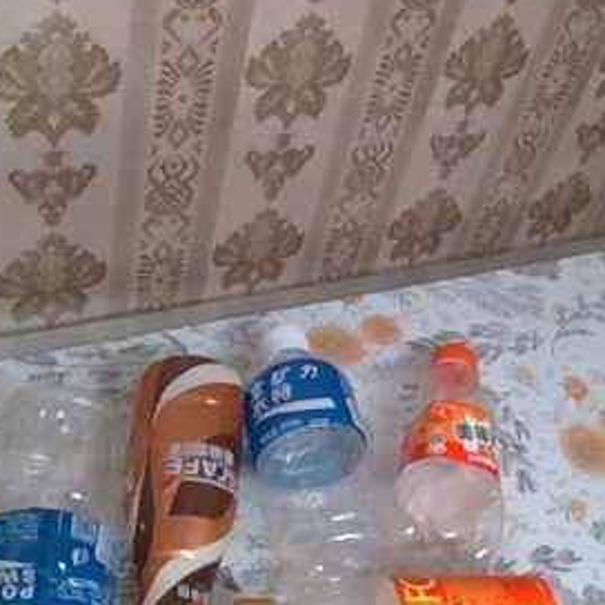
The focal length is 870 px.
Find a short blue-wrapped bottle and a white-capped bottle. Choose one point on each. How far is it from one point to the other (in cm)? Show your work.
Short blue-wrapped bottle: at (303, 419), depth ≈ 45.0 cm
White-capped bottle: at (32, 574), depth ≈ 35.3 cm
Offset in the image plane ≈ 12.1 cm
Depth offset = 45.0 − 35.3 = 9.7 cm
Straight-line distance = √(offset in the image plane² + depth offset²) = √(12.1² + 9.7²) = 15.5 cm
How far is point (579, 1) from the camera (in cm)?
57.4
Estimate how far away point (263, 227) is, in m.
0.588
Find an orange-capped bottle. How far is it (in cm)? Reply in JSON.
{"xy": [450, 463], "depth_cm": 45.9}
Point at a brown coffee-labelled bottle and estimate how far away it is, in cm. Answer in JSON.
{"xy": [179, 497], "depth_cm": 41.0}
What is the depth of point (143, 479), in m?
0.418
